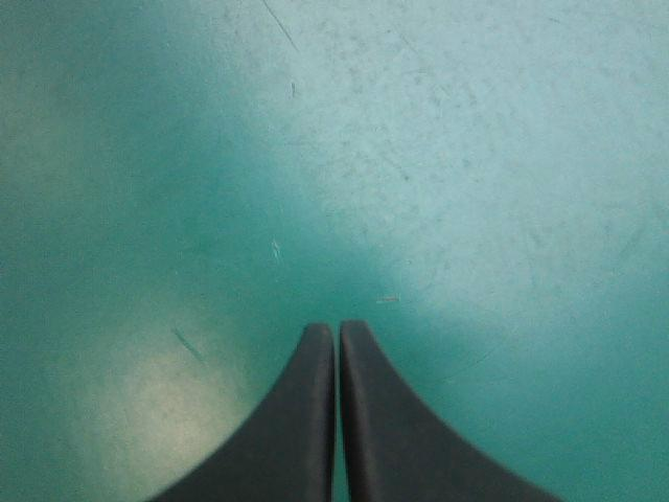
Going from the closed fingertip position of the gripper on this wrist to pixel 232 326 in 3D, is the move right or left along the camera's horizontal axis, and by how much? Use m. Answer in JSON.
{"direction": "left", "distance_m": 0.043}

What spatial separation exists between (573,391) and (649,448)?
35mm

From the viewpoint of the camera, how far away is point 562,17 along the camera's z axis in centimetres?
21.7

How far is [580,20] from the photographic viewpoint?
216 mm

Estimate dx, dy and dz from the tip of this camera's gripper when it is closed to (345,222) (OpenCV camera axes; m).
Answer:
(0.005, -0.033, 0.097)

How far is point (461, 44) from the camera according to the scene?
0.22 metres

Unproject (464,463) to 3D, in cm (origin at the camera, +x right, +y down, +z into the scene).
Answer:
(1.7, 3.0, 6.5)

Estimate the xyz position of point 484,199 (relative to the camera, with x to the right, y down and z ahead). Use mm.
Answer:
(64, -11, 214)

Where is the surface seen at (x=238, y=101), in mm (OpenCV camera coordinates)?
(-40, -53, 224)

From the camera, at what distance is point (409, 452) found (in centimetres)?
6.8

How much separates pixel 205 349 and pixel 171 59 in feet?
0.41

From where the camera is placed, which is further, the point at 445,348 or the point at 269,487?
the point at 445,348

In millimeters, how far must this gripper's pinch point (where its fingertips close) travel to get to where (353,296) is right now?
95

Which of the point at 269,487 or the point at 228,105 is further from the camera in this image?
the point at 228,105

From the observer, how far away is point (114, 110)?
22.8 centimetres

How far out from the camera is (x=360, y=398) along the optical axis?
0.08 metres

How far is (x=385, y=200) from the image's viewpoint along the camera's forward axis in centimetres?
21.7

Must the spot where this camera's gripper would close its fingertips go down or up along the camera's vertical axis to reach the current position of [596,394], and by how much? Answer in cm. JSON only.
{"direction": "down", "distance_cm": 3.5}

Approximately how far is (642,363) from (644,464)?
0.04 m

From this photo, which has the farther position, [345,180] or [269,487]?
[345,180]

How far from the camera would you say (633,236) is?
0.21 m

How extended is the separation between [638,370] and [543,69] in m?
0.13

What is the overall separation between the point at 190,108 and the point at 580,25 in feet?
0.55

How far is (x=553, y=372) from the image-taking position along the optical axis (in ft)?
0.68

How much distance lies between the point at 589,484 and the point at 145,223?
0.681 ft
